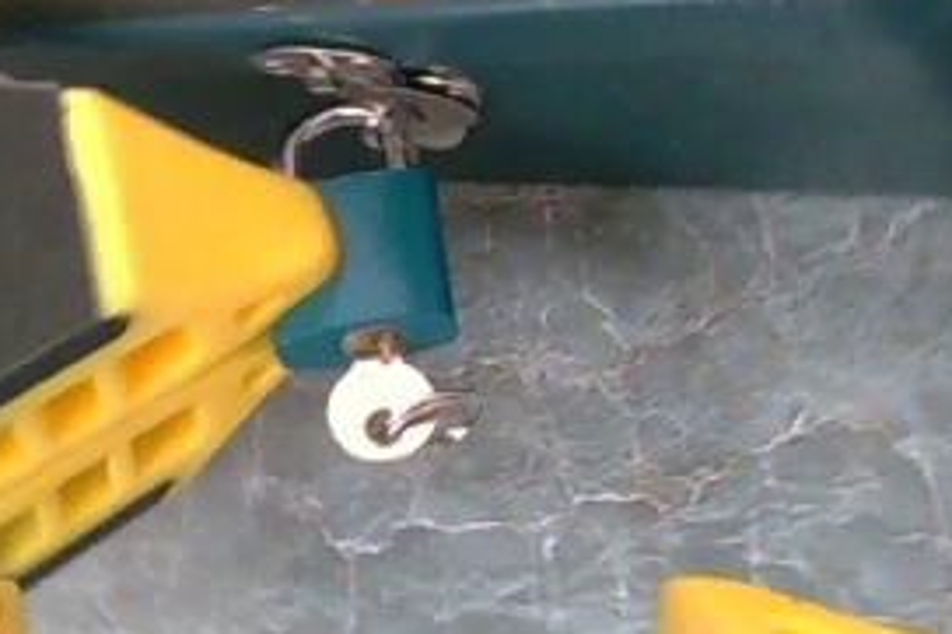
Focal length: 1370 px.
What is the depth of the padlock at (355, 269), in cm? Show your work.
True span ≈ 2.2 cm
Opposite edges: (342, 178), (364, 326)
Span in pixels = sqrt((364 - 342)^2 + (326 - 178)^2) = 150 px
Distance from the camera = focal length * true span / span in pixels = 1370 * 2.2 / 150 = 20.1 cm
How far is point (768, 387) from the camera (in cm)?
20.1
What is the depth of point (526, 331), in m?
0.230
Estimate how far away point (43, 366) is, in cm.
15.6
